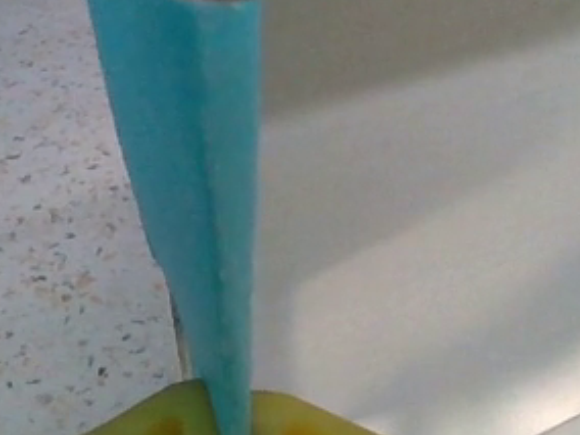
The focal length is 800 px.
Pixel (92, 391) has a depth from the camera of 0.177 m.
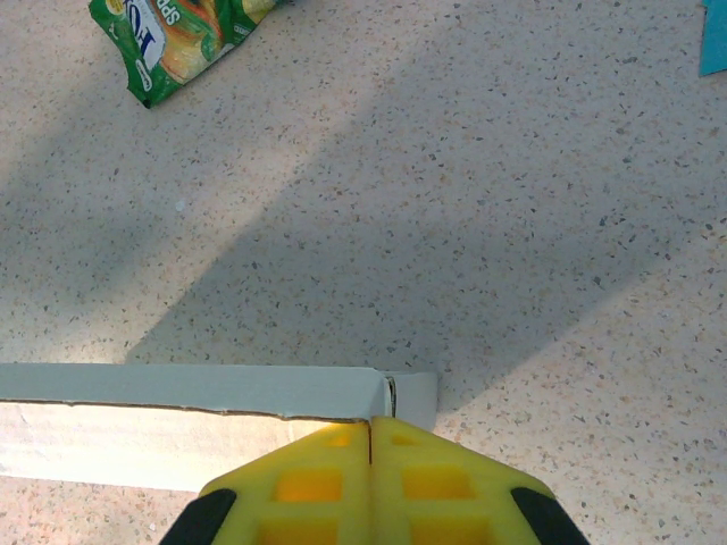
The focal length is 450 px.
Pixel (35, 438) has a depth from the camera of 0.126 m.
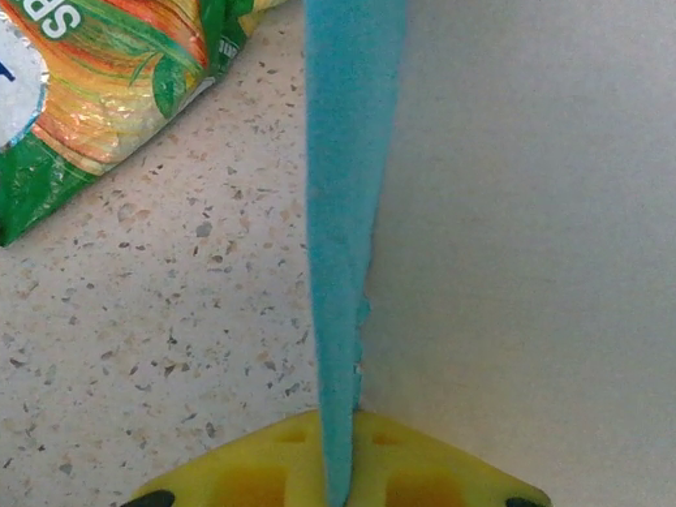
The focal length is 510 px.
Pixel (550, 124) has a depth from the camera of 0.159 m.
